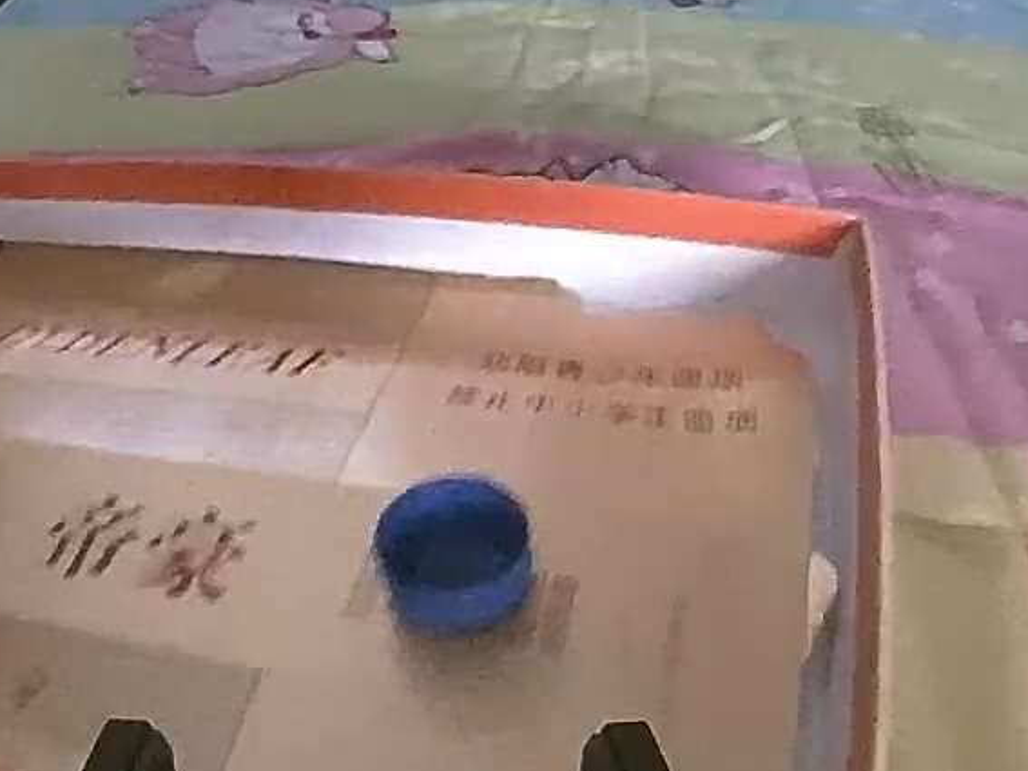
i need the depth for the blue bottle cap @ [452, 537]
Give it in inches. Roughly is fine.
About 9 inches.
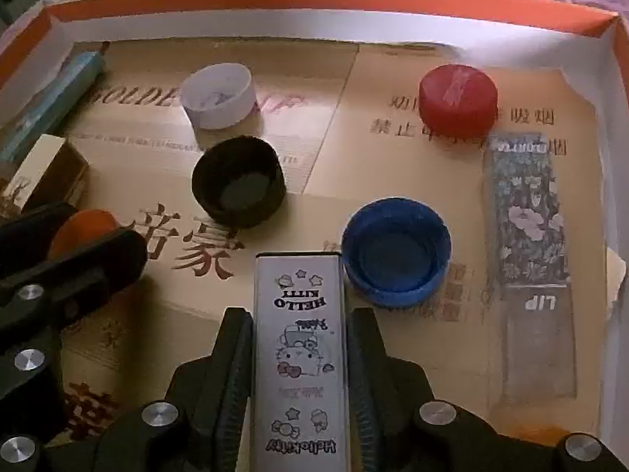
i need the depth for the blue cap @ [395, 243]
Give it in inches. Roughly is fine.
About 5 inches.
